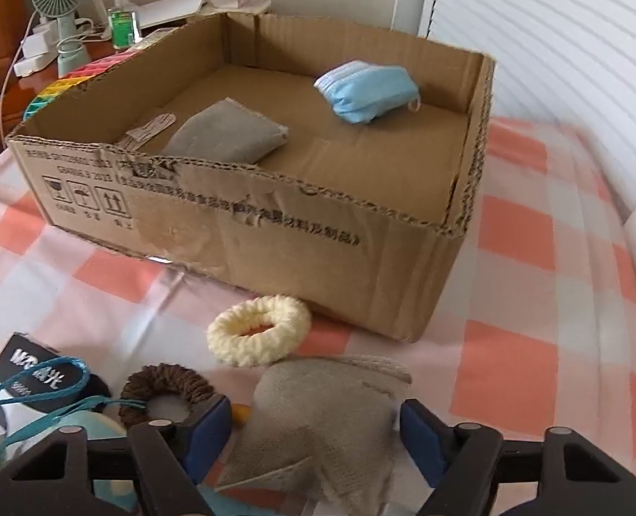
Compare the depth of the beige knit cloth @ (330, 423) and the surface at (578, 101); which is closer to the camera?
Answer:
beige knit cloth @ (330, 423)
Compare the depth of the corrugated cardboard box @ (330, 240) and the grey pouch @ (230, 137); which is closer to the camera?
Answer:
corrugated cardboard box
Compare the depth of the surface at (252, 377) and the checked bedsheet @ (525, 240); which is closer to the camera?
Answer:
surface at (252, 377)
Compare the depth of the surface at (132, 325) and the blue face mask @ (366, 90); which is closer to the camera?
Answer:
surface at (132, 325)
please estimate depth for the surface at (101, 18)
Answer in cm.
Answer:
69.5
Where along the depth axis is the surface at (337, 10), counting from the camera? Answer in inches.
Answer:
32.5
